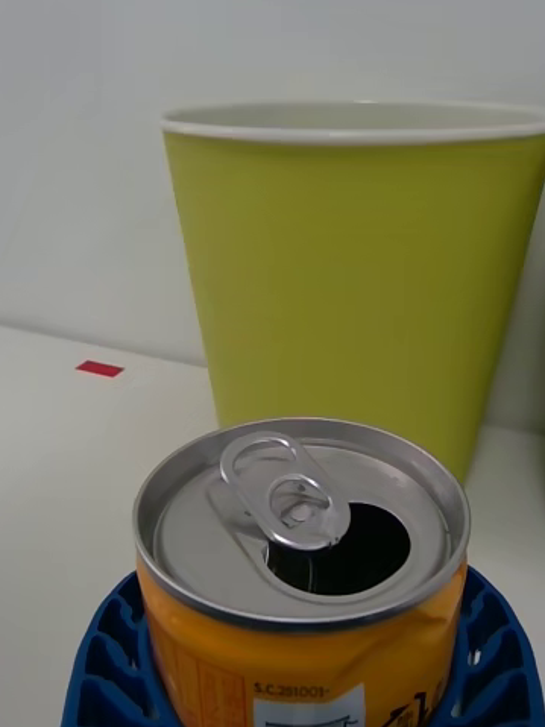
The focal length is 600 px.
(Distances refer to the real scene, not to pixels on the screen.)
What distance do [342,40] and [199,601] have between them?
0.39 meters

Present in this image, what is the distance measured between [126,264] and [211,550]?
1.576ft

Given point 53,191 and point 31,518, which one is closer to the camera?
point 31,518

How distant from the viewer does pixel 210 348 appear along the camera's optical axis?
32.9cm

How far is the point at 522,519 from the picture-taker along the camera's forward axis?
0.36 m

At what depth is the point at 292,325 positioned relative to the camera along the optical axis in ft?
0.90

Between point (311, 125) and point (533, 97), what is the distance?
0.14 metres

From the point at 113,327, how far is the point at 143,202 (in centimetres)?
13.6

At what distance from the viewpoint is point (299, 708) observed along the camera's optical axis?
0.277ft

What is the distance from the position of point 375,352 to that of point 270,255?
2.57 inches

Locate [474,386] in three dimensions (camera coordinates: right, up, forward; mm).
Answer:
(106, -12, 310)

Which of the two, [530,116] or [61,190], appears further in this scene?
[61,190]

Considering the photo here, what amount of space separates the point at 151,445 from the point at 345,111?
10.66 inches

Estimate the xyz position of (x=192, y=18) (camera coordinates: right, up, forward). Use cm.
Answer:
(-5.6, 24.1, 41.9)

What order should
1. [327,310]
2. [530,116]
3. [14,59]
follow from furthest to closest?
[14,59], [530,116], [327,310]

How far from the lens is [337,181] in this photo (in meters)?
0.23

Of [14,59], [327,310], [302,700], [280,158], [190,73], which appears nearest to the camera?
[302,700]

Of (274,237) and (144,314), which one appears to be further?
(144,314)

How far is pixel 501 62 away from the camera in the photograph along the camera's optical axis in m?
0.35

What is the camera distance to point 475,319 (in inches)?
10.99

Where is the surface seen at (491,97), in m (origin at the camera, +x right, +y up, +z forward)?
(0.134, 0.163, 0.360)

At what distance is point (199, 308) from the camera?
323 mm

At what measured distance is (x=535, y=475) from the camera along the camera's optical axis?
1.305ft
